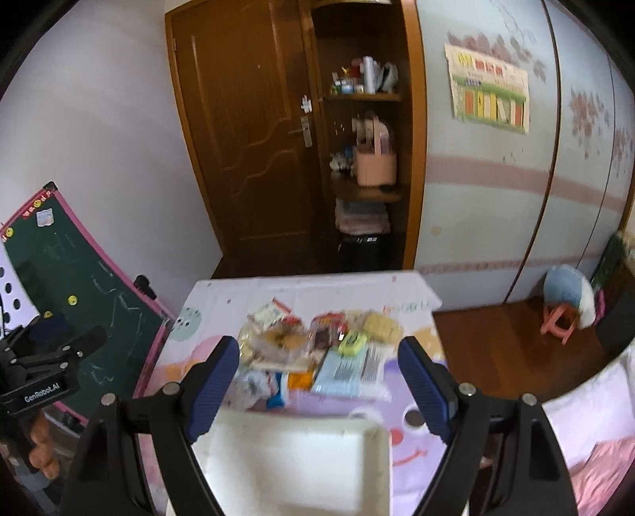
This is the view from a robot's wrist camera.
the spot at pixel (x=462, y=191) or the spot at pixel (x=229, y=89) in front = the spot at pixel (x=462, y=191)
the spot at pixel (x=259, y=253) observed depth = 186.3 cm
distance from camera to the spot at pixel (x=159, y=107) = 92.2 cm
